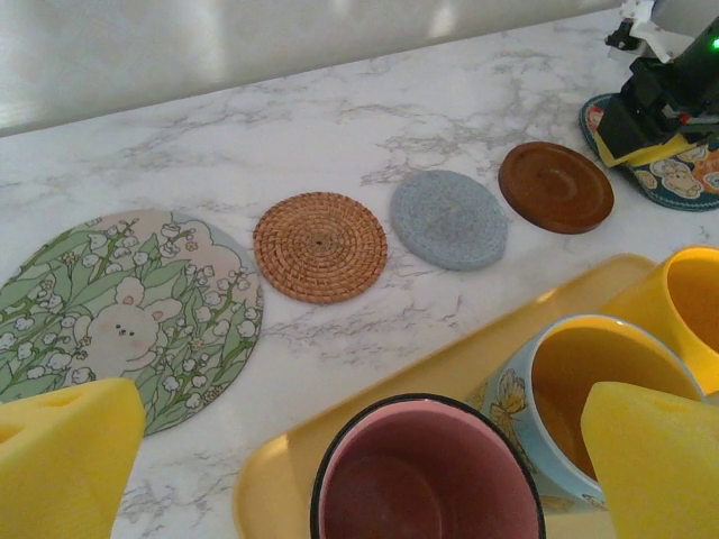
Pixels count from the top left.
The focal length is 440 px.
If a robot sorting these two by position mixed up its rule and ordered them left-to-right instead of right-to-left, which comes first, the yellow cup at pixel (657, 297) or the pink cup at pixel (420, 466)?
The pink cup.
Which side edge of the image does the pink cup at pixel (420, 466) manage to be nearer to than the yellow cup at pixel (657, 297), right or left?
Left.
